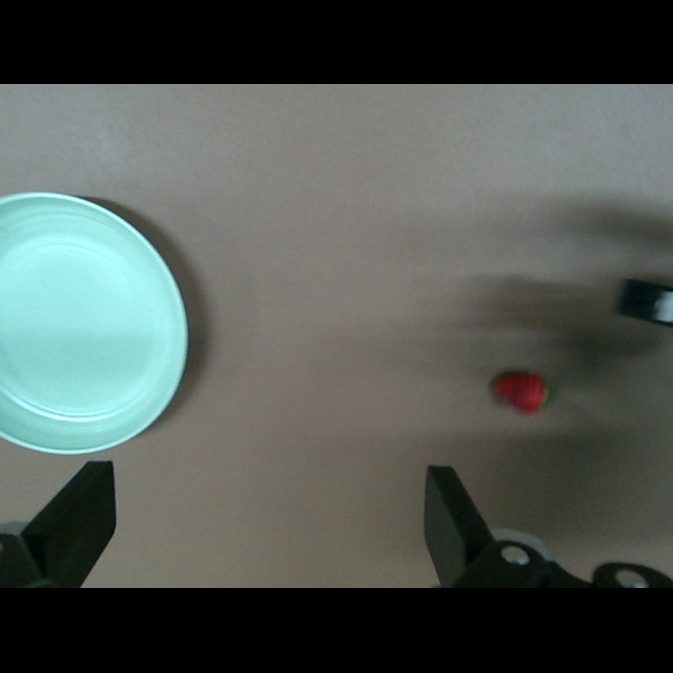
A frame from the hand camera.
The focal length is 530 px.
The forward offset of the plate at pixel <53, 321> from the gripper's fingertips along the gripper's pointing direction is 24.7 centimetres.
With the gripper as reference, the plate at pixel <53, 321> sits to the left.
